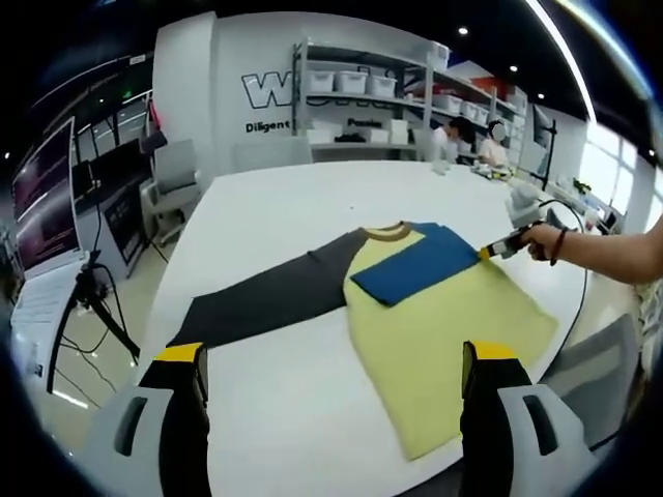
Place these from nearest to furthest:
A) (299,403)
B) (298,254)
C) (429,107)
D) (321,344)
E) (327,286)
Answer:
(299,403), (321,344), (327,286), (298,254), (429,107)

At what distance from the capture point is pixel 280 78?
1.949m

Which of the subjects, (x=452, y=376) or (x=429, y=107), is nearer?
(x=452, y=376)

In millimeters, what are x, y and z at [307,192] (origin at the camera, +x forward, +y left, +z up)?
(712, 97, 187)

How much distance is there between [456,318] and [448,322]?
0.019 metres

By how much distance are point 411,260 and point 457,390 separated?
259 mm

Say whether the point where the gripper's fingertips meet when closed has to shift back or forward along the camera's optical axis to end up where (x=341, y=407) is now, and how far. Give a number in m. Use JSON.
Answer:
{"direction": "forward", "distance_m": 0.069}

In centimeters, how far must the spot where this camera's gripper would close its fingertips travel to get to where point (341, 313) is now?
18.9

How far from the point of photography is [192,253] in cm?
41.9

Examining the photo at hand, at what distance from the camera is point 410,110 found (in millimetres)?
2616

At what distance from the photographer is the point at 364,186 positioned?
0.768 meters

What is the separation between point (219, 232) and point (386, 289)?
416 millimetres

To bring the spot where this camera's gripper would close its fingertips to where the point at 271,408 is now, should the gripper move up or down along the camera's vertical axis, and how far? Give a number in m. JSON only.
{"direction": "down", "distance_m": 0.126}

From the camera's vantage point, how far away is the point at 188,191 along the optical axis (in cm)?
170.1

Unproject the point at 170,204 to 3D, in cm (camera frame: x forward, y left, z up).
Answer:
(148.2, 144.0, 37.9)

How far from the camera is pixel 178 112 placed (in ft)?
4.961

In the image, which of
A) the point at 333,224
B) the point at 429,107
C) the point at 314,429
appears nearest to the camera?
the point at 314,429

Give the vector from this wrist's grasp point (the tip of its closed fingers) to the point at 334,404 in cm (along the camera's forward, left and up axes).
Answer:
(7.2, 0.0, -12.0)

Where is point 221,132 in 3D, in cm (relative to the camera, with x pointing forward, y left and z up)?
(203.0, 133.2, 134.4)

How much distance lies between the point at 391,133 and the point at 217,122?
80.40 inches

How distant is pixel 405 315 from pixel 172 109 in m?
2.655

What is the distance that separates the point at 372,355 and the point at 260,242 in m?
0.327

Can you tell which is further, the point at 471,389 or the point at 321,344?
the point at 321,344

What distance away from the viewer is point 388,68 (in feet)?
7.324

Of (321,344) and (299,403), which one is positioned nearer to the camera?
(299,403)

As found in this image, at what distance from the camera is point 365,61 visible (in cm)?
197.6

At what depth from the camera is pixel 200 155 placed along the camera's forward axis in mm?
1874
